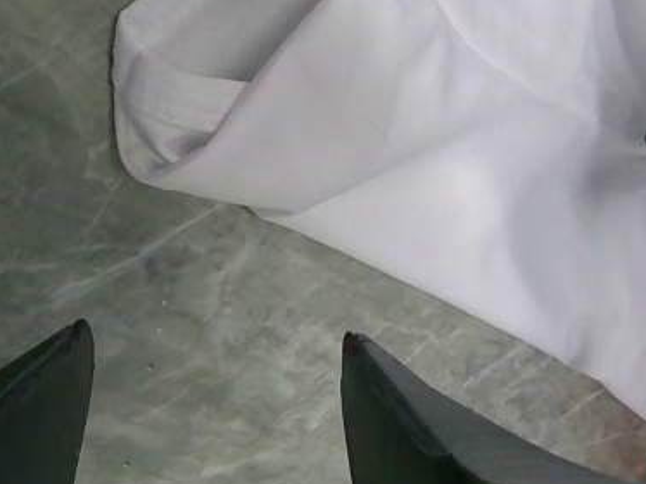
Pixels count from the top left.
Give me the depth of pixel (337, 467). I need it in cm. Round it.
roughly 33 centimetres
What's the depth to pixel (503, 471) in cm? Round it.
roughly 8 centimetres
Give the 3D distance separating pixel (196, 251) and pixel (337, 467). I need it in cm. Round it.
roughly 16 centimetres
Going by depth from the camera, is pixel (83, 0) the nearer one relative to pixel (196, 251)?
yep
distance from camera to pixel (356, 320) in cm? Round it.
roughly 28 centimetres
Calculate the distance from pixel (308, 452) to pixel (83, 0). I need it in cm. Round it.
roughly 22 centimetres
